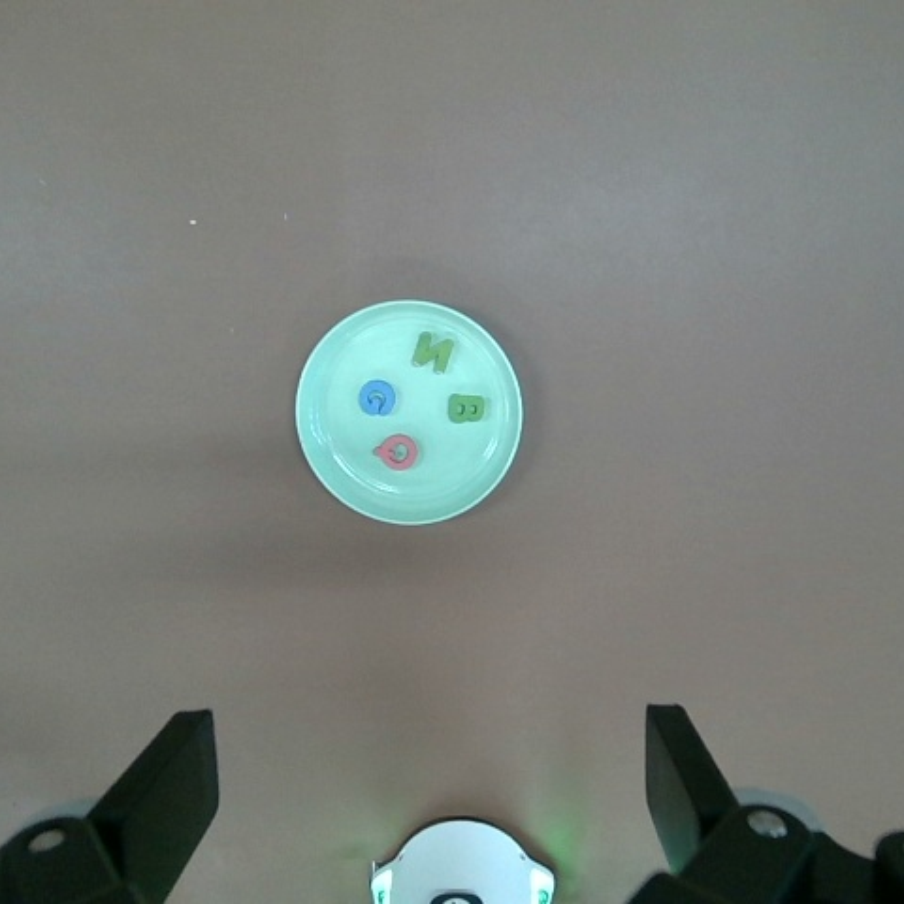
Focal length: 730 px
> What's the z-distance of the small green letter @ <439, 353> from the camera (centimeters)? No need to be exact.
65 centimeters.
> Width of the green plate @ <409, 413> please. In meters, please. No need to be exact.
0.20 meters.
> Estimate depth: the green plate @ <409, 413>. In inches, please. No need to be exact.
26 inches.
